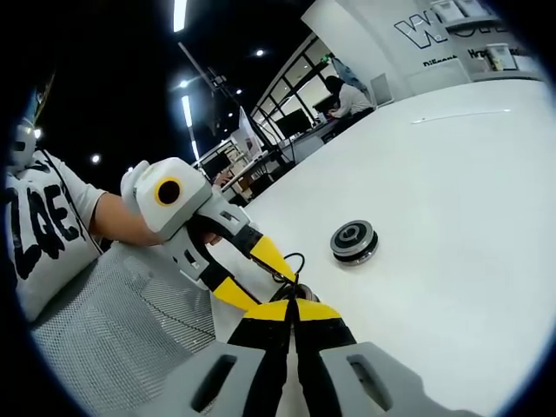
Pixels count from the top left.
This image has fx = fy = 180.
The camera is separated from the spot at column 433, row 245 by 108mm.
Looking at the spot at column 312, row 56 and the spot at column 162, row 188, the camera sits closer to the spot at column 162, row 188.
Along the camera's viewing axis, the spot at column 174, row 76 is 1831mm out.
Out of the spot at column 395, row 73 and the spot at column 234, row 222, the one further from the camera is the spot at column 395, row 73.
